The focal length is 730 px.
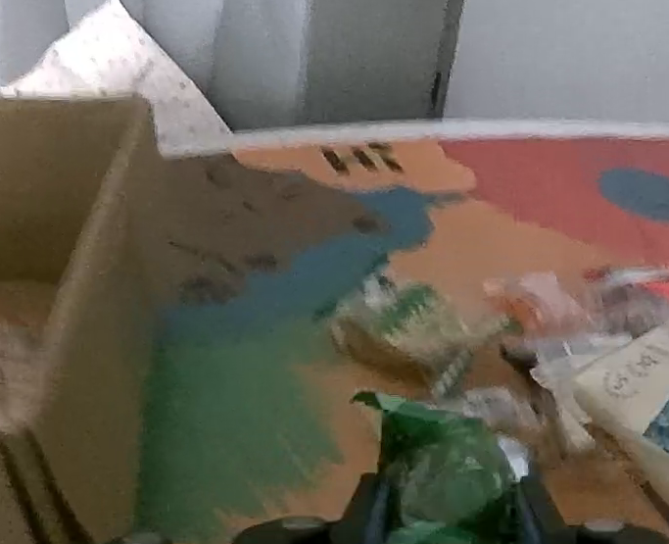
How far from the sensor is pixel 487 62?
1.91 meters

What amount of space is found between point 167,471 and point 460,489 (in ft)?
0.53

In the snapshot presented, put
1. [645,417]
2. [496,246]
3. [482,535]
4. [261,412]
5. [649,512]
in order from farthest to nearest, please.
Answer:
[496,246], [261,412], [649,512], [645,417], [482,535]

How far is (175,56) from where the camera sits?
1019 millimetres

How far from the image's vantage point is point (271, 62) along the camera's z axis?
3.271 feet

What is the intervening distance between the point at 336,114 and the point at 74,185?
185.7cm

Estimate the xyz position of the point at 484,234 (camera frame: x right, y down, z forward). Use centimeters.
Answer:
(9.0, -2.3, 43.6)

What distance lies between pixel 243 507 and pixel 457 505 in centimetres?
14.2

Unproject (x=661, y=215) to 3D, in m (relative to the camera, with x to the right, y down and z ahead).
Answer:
(0.233, -0.044, 0.487)

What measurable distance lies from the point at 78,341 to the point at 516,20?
1762 millimetres

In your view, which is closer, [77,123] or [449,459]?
[449,459]

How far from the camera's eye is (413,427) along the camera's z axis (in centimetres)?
15.7

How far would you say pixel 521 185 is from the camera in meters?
0.50

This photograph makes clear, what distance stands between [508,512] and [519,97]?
1751mm

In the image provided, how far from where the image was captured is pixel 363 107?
2.14 m

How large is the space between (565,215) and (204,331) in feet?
0.85

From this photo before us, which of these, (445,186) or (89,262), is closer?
(89,262)

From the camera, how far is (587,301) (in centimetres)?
36.4

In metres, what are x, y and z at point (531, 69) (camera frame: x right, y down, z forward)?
(0.468, -0.503, 1.697)

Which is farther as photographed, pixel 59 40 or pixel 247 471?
pixel 59 40

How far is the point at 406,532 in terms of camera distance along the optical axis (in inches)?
5.11

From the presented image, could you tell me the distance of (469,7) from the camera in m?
1.97

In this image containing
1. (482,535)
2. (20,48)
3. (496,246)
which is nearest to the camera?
(482,535)
